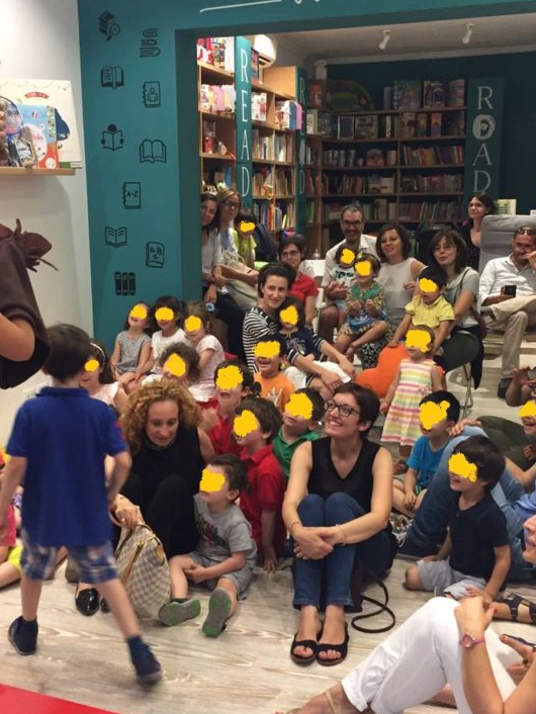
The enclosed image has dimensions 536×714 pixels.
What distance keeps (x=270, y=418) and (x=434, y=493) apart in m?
0.65

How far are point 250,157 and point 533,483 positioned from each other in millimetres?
4874

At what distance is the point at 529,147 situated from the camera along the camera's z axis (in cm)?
1004

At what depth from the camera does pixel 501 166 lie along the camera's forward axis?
10134mm

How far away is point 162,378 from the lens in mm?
3078

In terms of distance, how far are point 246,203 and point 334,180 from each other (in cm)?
347

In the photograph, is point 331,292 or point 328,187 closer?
point 331,292

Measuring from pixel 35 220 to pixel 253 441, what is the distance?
1903 millimetres

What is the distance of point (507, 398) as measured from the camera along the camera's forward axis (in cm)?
392

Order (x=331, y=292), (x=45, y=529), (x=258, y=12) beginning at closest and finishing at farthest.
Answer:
(x=45, y=529) < (x=258, y=12) < (x=331, y=292)

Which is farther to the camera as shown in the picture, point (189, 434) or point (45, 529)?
point (189, 434)

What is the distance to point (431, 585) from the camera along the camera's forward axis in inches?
112

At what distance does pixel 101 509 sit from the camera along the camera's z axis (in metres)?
2.21

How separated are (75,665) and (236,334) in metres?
2.89

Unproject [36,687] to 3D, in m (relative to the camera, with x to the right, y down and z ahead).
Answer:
(-0.64, 0.92, 2.26)

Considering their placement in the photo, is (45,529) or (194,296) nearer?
(45,529)

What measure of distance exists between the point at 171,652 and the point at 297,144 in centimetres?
740

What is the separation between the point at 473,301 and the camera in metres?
4.55

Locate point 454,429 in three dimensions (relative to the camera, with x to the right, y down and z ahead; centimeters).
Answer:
(73, 28, 326)

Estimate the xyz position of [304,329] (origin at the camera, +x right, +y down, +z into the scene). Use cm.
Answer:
(19, -14, 425)

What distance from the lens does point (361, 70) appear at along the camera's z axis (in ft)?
34.2

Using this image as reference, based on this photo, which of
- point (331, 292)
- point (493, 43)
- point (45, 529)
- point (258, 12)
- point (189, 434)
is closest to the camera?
point (45, 529)

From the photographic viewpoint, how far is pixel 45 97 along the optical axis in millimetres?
3956
